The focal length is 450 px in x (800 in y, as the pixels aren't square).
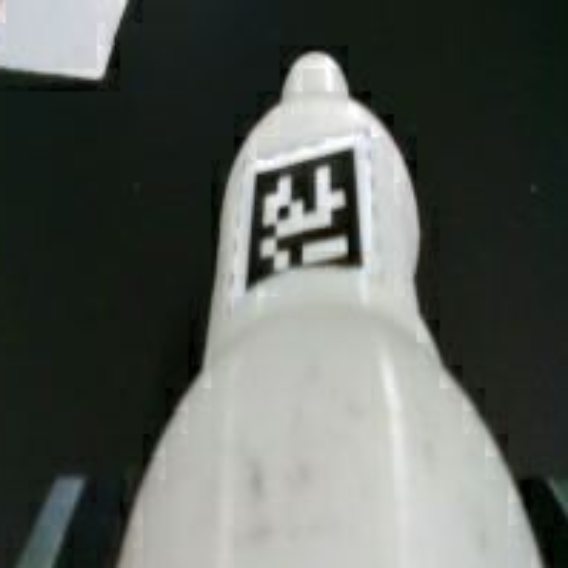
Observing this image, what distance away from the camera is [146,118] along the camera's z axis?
0.503 feet

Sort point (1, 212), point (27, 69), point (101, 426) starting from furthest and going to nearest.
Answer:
point (27, 69) → point (1, 212) → point (101, 426)

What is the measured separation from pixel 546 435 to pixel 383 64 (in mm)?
91

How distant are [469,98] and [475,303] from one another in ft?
0.177

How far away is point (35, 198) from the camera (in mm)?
139

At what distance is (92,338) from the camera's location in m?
0.121

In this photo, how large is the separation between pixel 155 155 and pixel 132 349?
0.141ft

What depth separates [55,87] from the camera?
15.8cm

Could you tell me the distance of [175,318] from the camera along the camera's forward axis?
12.4cm

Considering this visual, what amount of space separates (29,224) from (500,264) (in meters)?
0.141

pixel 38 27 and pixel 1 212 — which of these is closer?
pixel 1 212

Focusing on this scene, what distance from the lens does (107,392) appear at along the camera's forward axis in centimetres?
11.6

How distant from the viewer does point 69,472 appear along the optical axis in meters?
0.108

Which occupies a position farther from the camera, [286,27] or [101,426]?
[286,27]

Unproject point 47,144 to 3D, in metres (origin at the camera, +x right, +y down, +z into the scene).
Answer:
(-0.077, -0.026, 0.147)

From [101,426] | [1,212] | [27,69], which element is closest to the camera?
[101,426]

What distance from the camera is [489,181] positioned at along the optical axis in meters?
0.147

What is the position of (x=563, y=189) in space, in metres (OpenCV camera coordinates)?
(0.091, -0.017, 0.147)

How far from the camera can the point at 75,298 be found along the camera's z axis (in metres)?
0.126

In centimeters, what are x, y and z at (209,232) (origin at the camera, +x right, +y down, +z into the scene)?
(-2.2, -0.9, 13.6)

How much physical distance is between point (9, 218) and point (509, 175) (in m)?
0.157

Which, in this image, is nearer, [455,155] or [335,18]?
[455,155]

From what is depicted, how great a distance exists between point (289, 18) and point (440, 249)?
0.081 meters
